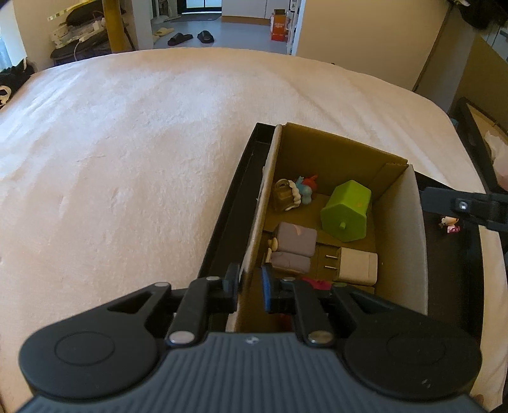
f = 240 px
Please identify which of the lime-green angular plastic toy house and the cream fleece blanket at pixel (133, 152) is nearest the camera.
The closer one is the lime-green angular plastic toy house.
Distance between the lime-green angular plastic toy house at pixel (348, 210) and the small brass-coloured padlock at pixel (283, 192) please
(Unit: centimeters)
It comes to 6.6 cm.
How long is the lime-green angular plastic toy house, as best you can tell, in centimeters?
I'd put the lime-green angular plastic toy house at 6.2 cm.
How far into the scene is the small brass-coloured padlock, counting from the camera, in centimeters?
That's 23.3 cm.
